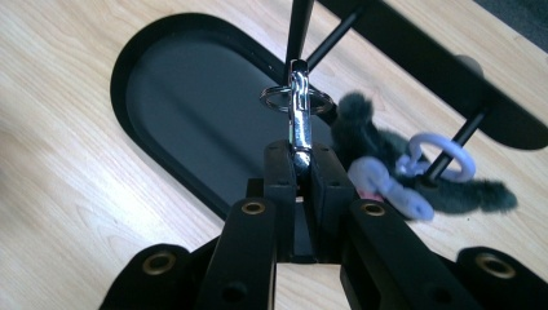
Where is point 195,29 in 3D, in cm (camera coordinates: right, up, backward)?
(-8.4, 13.6, -30.3)

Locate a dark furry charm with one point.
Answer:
(388, 168)

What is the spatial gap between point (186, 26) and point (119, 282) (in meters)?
0.300

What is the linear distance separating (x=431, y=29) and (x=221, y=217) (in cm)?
31.8

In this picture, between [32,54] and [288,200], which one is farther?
[32,54]

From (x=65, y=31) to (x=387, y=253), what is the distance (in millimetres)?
396

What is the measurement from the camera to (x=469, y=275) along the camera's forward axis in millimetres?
57

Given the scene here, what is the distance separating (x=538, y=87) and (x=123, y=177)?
46.8cm

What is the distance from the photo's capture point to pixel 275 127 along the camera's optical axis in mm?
299

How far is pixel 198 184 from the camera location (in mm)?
290

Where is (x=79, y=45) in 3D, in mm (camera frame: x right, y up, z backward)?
(-216, 122, -311)

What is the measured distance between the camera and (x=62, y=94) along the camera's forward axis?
0.302m

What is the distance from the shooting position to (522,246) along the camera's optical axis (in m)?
0.290

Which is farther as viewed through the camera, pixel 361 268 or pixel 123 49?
pixel 123 49

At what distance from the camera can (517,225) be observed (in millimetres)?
293

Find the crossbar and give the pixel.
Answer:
(446, 71)

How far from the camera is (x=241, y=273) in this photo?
52mm

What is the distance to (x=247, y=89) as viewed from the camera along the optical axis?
11.97 inches

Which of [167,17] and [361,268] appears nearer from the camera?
[361,268]
